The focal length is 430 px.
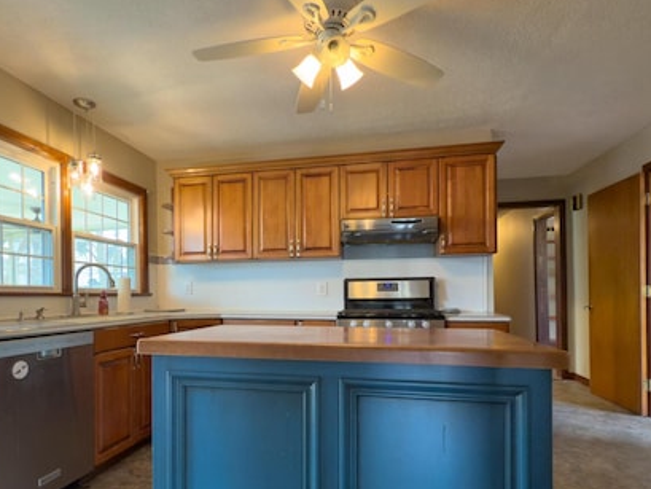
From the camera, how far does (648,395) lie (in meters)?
3.69

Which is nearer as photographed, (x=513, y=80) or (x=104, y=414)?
(x=104, y=414)

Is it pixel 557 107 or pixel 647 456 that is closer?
pixel 647 456

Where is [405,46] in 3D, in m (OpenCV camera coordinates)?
(0.41, -1.06, 2.55)

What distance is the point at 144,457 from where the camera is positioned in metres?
2.57

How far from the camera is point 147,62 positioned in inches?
99.8

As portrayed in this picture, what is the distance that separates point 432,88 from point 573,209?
3070 millimetres

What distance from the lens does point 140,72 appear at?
263 cm

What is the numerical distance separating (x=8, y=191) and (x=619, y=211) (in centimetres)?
484

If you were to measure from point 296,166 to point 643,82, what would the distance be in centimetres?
238

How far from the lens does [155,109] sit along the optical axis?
3136 millimetres

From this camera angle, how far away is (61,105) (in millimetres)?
2982

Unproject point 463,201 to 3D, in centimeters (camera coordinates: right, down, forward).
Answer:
(105, -31, 351)

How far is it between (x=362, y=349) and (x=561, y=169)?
4866 mm

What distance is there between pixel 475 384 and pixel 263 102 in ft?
8.47

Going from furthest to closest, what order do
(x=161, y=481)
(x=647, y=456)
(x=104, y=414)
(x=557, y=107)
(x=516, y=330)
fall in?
1. (x=516, y=330)
2. (x=557, y=107)
3. (x=647, y=456)
4. (x=104, y=414)
5. (x=161, y=481)

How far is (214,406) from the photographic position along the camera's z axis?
1.22 meters

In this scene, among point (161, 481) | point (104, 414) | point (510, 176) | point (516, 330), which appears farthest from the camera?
point (516, 330)

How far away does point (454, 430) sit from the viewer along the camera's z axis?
44.0 inches

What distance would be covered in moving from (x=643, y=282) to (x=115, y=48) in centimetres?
421

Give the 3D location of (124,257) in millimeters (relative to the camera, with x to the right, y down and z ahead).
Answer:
(-1827, 125, 3721)

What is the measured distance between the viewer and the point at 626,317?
395 centimetres

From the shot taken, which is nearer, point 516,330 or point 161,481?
point 161,481
